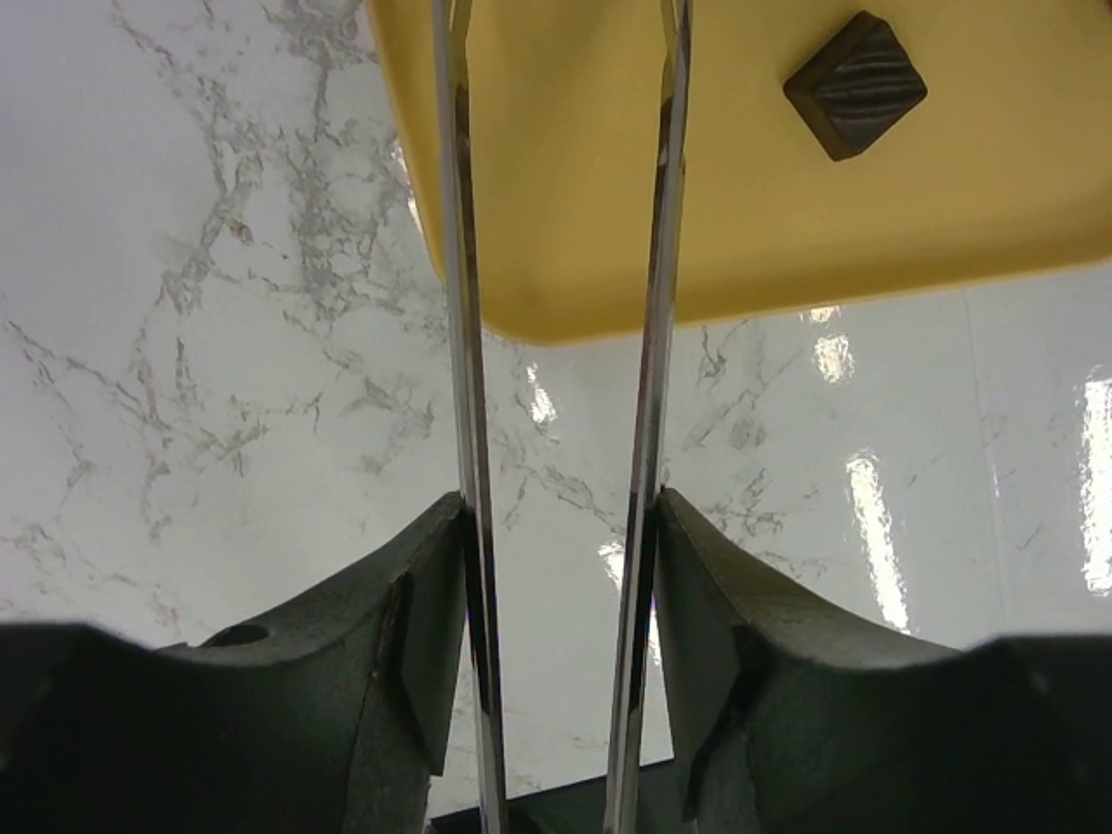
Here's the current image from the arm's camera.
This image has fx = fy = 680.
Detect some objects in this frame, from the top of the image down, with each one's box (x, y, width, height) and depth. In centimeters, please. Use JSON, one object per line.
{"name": "yellow tray", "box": [367, 0, 745, 342], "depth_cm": 19.4}
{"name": "black cube", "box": [784, 12, 144, 150], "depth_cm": 17.3}

